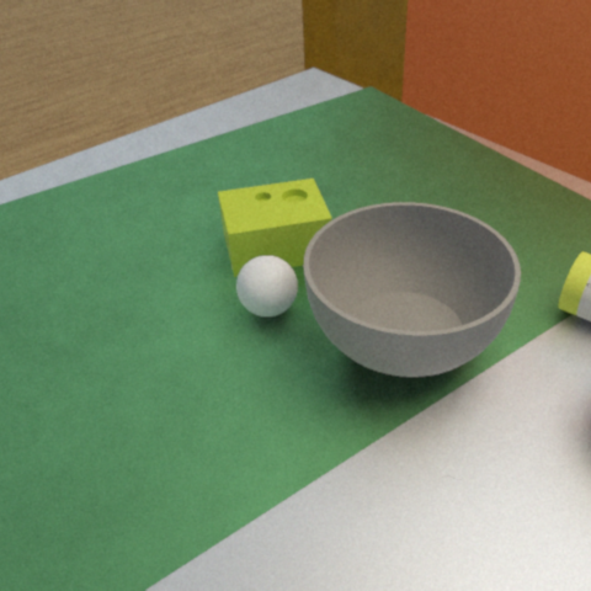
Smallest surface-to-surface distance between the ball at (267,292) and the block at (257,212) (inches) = 1.0
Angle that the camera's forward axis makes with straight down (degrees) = 50
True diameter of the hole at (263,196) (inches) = 0.6
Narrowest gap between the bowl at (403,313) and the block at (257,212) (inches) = 1.6
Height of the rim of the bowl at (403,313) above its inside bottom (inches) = 2.6
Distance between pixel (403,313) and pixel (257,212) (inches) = 6.0
